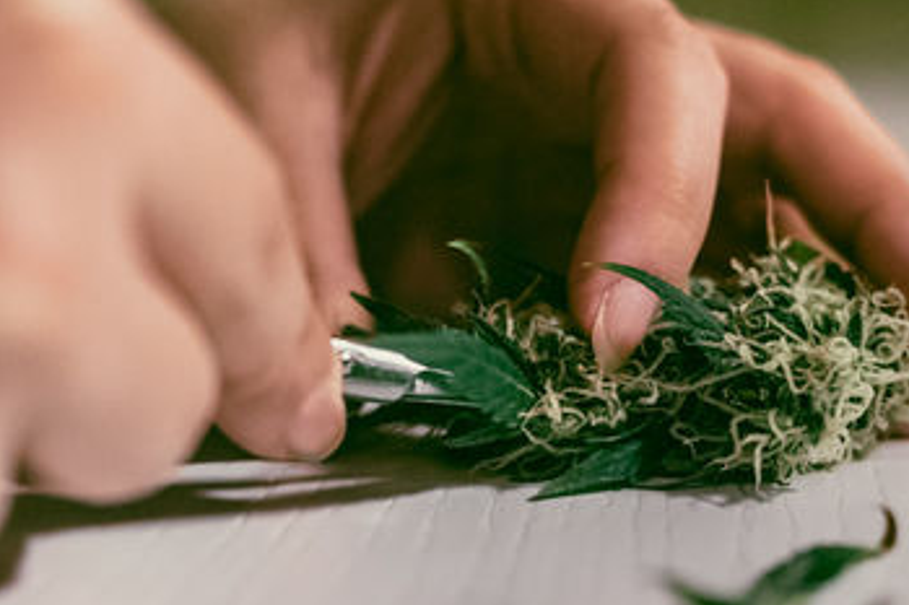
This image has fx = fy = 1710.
What's the camera's distance to point 546,473? (Unit: millimetres) Leave out the unit. -> 216
How big is the depth gap between the trimmed plant material at pixel 684,380 and point 214,284? (Unit: millimetres) Leave out the unit. -> 37
Say the depth of the scissors. (Unit: millimetres) Leave out the unit. -> 213
Please tell me the depth of point 549,362 as seen from the camera. (Unit: millimetres) Leave out the unit. -> 215
For the log: distance between the trimmed plant material at pixel 684,380 and the scissors at pixel 388,380? (Unit: millimetres) Leave out the unit. -> 37
Estimate depth: point 315,1. (Unit: millimetres) Leave out the unit. -> 220
How far off is point 546,473 from point 315,1? (Unit: millimetres) Leave out the unit. -> 68
